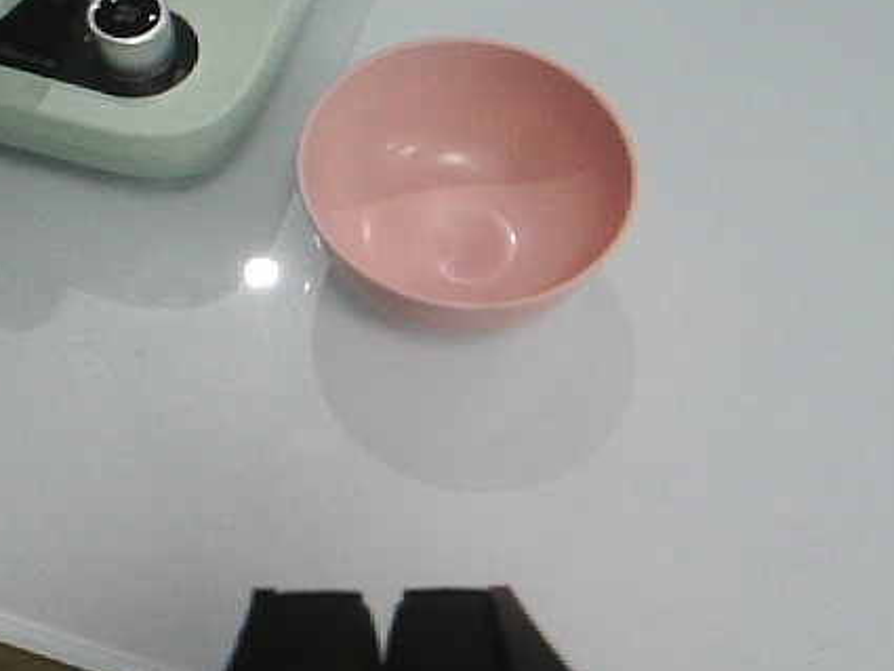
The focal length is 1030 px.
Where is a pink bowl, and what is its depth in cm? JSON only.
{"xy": [470, 175], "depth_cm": 44.6}
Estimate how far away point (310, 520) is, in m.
0.401
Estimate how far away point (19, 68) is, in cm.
41.6
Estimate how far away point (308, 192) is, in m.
0.408
